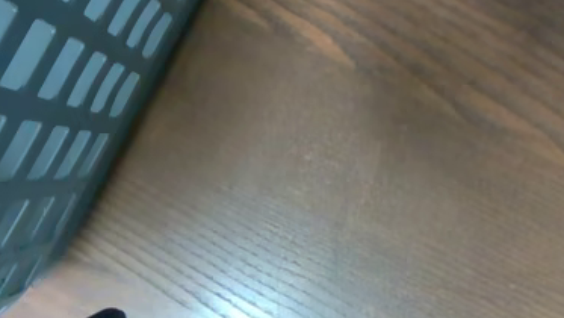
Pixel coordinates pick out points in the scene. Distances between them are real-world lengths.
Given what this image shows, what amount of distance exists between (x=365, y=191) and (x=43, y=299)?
0.704 ft

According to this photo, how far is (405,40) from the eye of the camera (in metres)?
0.31

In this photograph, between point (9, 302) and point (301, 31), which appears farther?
point (301, 31)

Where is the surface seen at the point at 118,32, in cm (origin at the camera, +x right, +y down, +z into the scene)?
(-7.2, -5.7, 23.7)

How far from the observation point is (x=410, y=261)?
0.30 meters

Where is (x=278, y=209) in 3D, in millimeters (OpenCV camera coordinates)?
(-1, 32, 315)

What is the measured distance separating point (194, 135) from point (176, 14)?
0.08 metres

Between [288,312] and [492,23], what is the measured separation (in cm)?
22.7

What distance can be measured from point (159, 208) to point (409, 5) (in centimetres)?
20.6

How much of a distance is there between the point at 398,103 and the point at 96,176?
7.38 inches

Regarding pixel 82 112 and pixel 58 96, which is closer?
pixel 58 96

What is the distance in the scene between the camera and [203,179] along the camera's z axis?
0.32 m

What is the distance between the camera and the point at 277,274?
1.027 ft

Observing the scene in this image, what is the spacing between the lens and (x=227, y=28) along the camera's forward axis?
1.077 feet

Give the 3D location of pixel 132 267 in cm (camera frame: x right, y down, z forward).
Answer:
(-9.3, 6.9, 32.8)

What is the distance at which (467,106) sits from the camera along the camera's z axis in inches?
11.84

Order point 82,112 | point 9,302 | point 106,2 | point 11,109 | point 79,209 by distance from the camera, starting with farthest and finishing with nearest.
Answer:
point 79,209 > point 9,302 > point 82,112 > point 106,2 > point 11,109

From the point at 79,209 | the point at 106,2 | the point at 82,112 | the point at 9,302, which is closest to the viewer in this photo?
the point at 106,2

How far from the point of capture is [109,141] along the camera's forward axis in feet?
0.98

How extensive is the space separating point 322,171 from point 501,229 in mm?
119

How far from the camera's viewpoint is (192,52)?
33.1cm

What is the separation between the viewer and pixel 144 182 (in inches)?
13.00

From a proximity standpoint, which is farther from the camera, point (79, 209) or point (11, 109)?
point (79, 209)
